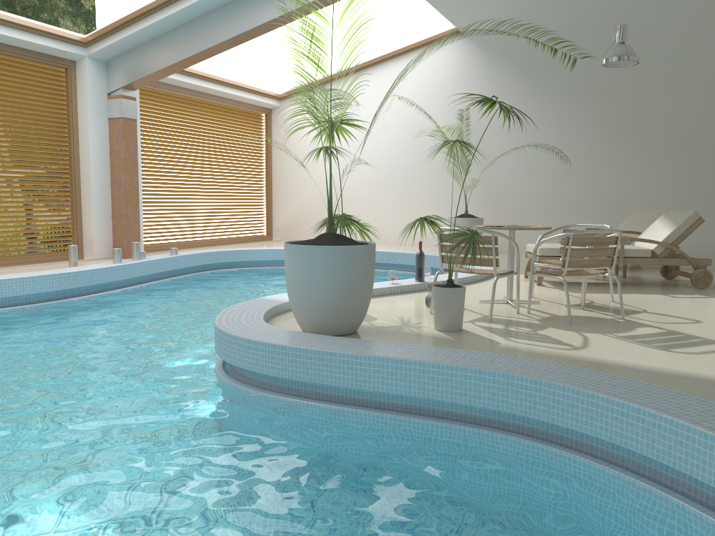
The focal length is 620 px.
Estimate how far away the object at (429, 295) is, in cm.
562.7
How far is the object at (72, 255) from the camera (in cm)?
834.4
